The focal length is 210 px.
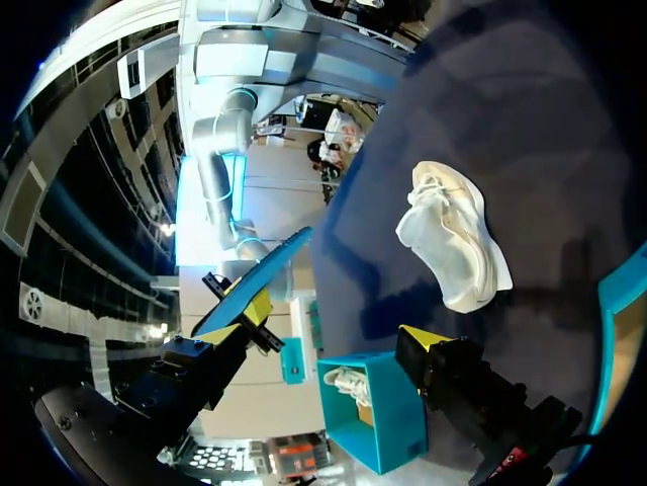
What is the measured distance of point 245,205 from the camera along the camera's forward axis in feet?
8.041

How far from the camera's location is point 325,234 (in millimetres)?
1010

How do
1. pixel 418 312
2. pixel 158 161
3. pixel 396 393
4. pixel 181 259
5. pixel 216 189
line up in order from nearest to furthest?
pixel 396 393
pixel 418 312
pixel 216 189
pixel 181 259
pixel 158 161

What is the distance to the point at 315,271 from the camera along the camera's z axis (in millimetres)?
1136

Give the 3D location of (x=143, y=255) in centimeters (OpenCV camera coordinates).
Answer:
(-487.4, 20.4, 433.3)

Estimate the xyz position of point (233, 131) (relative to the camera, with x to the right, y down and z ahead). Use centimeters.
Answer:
(-23.8, -31.4, 47.7)

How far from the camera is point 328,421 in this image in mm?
571

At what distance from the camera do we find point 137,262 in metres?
4.094

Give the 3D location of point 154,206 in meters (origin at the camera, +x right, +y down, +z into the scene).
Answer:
(-4.718, -1.187, 4.586)

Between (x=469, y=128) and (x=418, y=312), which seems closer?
(x=469, y=128)

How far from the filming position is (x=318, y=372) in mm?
659

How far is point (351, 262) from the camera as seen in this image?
75.3cm

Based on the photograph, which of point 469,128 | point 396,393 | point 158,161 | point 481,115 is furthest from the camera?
point 158,161

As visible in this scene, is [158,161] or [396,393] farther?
[158,161]

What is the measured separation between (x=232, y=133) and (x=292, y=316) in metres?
1.752

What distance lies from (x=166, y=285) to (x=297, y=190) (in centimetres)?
494.3

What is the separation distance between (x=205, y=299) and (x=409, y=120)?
7.457 feet

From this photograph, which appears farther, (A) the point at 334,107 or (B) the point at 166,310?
(B) the point at 166,310

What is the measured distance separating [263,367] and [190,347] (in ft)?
7.798

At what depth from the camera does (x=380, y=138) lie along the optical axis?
0.562 m

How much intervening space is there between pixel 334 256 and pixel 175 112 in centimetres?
658.4

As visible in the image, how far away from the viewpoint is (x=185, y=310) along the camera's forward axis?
186.3 cm

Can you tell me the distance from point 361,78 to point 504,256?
2.672 feet
